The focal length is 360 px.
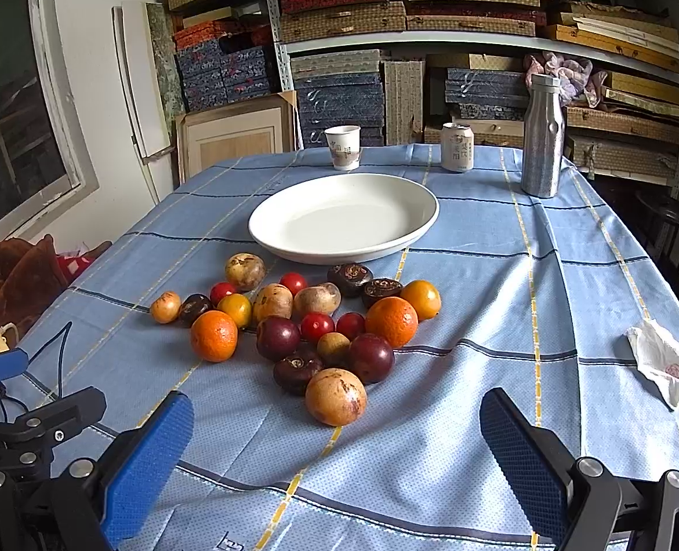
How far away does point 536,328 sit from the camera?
29.9 cm

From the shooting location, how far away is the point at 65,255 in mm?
769

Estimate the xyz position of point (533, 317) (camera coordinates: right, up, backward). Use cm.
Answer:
(18.9, -3.9, -31.1)

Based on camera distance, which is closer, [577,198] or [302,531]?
[302,531]

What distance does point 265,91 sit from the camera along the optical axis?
1.534 metres

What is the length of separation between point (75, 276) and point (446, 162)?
0.900 m

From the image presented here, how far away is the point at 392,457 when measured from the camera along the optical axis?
0.681 feet

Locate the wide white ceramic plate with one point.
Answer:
(273, 240)

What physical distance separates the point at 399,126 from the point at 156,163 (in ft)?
3.907

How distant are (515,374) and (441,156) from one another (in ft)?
1.669

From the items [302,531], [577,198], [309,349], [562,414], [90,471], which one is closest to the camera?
[90,471]

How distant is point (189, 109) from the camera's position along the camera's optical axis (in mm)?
1660

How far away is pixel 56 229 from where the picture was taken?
108.3 cm

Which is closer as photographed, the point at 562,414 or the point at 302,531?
the point at 302,531

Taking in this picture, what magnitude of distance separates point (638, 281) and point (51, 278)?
3.588 feet

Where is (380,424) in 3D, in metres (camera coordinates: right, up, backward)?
(0.030, -0.107, -0.240)

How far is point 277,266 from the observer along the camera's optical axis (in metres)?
0.442

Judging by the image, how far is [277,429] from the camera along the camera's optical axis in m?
0.243
